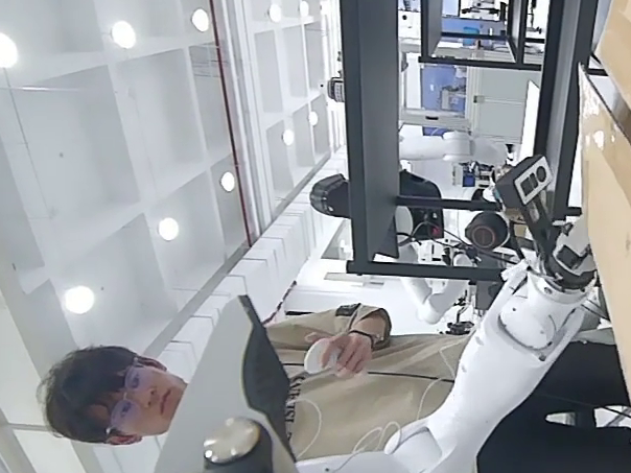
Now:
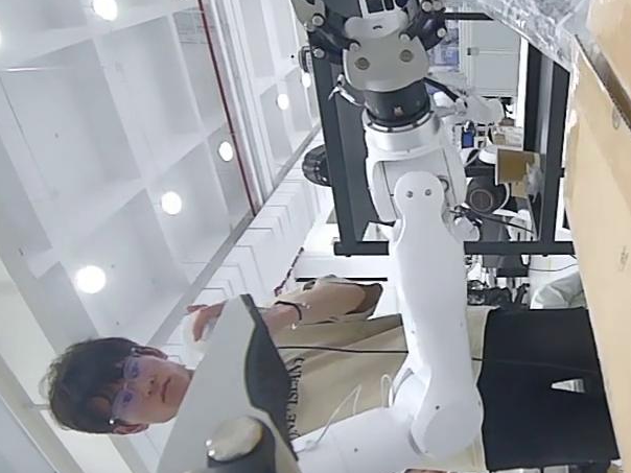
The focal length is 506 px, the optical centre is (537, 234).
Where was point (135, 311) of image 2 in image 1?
[120, 334]
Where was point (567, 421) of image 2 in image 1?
[562, 450]
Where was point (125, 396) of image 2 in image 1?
[124, 405]
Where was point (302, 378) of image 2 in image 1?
[301, 396]
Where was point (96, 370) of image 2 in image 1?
[98, 377]
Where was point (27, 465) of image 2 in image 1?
out of view
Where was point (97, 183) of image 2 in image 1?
[96, 204]
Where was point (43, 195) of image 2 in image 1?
[41, 213]
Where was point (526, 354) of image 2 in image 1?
hidden
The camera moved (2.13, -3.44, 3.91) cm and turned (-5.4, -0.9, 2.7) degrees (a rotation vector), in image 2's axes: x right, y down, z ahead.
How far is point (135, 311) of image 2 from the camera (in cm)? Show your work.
Same point in image 1: (120, 334)
Lens distortion: too large to triangulate
Depth by eye ≈ 428.8 cm
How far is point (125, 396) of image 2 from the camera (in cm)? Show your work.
Same point in image 1: (124, 405)
Lens distortion: too large to triangulate
Depth by eye ≈ 98.6 cm
